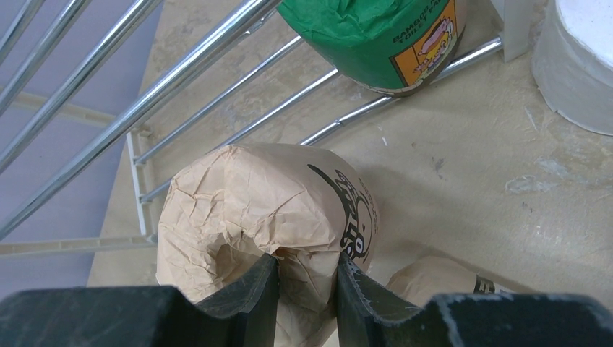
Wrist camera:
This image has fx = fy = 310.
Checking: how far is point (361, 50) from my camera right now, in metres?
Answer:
0.172m
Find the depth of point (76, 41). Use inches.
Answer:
17.4in
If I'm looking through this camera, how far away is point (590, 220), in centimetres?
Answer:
21.4cm
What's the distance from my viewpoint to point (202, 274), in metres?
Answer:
0.151m
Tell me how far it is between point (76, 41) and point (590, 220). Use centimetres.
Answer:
61.7cm
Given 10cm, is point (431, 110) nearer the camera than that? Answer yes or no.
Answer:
no
